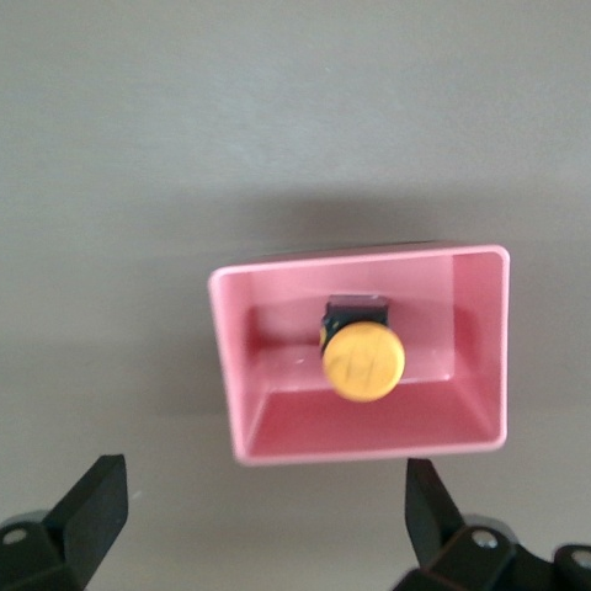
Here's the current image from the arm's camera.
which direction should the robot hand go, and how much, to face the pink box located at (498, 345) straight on right 4 in, up 1 in
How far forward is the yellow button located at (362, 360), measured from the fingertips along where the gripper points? 3 in
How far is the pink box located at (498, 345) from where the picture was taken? 10 in
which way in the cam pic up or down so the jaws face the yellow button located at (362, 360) up
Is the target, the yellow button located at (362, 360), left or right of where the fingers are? right
